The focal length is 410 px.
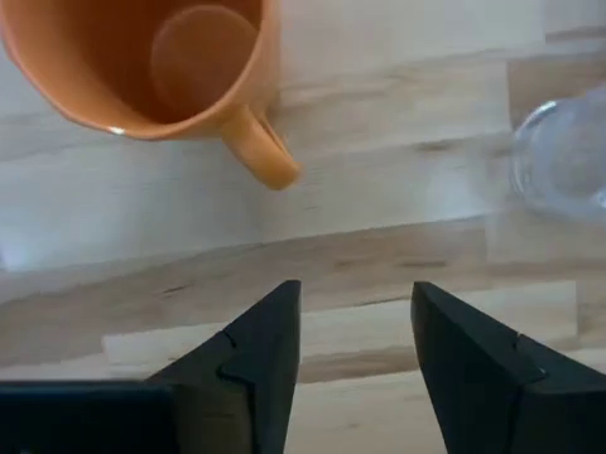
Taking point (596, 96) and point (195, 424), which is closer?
point (195, 424)

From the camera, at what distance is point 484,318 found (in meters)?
0.082

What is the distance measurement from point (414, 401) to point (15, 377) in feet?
0.819

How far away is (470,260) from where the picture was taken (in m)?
0.236

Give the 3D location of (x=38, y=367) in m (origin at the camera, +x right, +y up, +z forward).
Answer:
(-0.164, -0.088, 0.261)

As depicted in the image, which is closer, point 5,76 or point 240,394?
point 240,394

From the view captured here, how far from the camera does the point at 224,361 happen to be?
0.065 metres

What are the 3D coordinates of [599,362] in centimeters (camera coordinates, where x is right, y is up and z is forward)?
(18.4, -8.4, 24.1)

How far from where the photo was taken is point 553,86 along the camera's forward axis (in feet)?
0.721

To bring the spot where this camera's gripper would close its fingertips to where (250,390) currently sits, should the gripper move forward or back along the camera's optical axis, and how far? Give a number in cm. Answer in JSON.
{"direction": "back", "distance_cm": 5.1}

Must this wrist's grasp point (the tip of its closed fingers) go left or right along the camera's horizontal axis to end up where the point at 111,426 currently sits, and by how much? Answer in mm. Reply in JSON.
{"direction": "left", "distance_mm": 33}

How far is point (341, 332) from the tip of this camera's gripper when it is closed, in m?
0.145

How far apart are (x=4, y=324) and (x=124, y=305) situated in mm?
76

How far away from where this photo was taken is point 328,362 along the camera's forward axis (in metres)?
0.250

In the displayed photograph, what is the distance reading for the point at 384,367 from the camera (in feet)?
0.815

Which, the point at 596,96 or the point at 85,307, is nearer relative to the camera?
the point at 596,96

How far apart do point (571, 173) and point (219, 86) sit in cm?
20.7

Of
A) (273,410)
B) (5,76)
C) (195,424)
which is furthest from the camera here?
(5,76)

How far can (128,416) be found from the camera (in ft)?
0.117

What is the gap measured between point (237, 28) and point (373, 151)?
100 mm

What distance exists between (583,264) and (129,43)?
0.919ft

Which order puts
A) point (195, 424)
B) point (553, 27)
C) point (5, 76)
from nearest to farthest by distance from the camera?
point (195, 424) → point (553, 27) → point (5, 76)

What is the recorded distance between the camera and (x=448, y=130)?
22.6 centimetres

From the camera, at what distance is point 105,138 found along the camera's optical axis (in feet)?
0.782

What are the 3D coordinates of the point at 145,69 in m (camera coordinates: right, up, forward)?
(-0.085, 0.086, 0.227)

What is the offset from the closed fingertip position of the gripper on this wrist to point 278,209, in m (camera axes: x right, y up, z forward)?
(-0.030, 0.030, 0.130)

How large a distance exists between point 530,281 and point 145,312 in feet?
0.763
